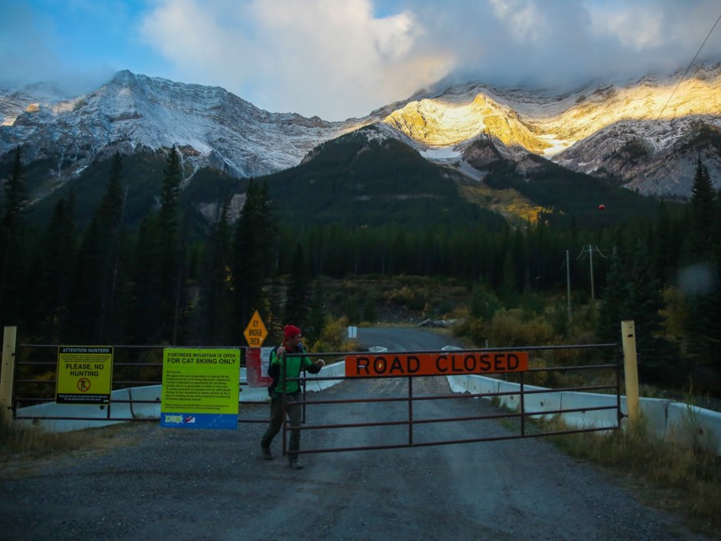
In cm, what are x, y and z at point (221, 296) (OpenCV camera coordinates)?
(-1427, 267, 5481)

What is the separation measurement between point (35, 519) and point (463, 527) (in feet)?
14.7

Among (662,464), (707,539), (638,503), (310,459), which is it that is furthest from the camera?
(310,459)

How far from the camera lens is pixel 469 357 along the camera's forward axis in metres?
8.38

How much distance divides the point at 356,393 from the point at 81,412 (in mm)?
10793

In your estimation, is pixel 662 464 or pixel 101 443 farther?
pixel 101 443

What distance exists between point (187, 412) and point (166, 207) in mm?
47999

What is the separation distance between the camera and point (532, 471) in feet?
25.1

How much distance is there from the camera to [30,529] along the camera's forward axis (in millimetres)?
5363

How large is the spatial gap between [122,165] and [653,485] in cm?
5603

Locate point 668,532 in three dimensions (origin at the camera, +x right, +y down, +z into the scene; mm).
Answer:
(3072, 2621, 5185)

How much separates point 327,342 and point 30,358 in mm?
20858

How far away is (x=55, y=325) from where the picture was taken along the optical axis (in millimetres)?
51901

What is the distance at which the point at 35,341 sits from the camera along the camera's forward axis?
43025mm

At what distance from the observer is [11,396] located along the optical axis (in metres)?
9.65

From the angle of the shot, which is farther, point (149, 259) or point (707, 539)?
point (149, 259)

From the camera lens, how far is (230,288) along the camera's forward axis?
52.4 meters

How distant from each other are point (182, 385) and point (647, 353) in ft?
122

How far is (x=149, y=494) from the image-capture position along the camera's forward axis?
6.54 metres

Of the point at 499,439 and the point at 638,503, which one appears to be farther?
the point at 499,439

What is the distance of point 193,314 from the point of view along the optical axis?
186 ft

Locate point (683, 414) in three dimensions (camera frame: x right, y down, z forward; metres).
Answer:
(5.05, 2.26, 8.12)

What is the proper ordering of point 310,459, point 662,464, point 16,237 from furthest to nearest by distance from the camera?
point 16,237 > point 310,459 > point 662,464
